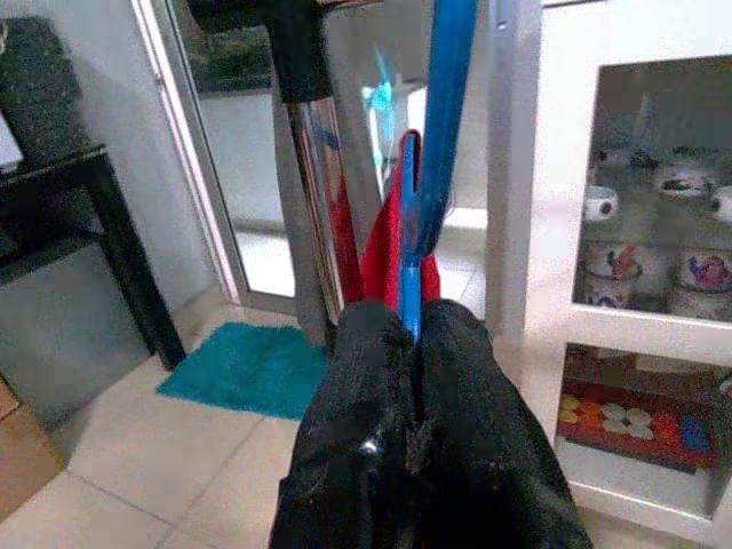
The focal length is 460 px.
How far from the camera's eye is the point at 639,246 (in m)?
0.589

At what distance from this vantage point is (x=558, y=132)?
0.499 metres

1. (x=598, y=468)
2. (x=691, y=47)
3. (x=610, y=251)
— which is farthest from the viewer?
(x=598, y=468)

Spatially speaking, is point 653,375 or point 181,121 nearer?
point 653,375

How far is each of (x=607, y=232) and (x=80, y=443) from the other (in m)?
1.236

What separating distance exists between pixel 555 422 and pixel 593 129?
42.0 centimetres

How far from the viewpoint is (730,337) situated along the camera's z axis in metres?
0.521

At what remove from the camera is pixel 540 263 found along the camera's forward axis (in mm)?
575

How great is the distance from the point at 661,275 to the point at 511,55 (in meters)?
0.473

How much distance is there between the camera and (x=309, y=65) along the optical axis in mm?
165

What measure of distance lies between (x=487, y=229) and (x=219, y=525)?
81.3cm

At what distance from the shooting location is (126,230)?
44.91 inches

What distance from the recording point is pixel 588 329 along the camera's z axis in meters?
0.590

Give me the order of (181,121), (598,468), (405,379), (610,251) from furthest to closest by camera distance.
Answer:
(181,121) → (598,468) → (610,251) → (405,379)

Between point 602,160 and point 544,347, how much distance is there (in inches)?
9.92

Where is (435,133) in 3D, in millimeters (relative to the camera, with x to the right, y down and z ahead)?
(9, -18, 61)

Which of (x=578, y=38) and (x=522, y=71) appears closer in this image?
(x=578, y=38)

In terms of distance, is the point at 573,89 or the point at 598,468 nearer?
the point at 573,89

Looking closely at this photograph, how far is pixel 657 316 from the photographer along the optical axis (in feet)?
1.804

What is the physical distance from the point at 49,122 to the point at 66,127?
0.111 ft

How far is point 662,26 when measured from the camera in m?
0.423

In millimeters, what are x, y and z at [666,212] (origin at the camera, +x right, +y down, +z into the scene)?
(378, -76, 579)

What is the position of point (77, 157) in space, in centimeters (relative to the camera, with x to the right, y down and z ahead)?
(-65.4, -25.8, 102.2)
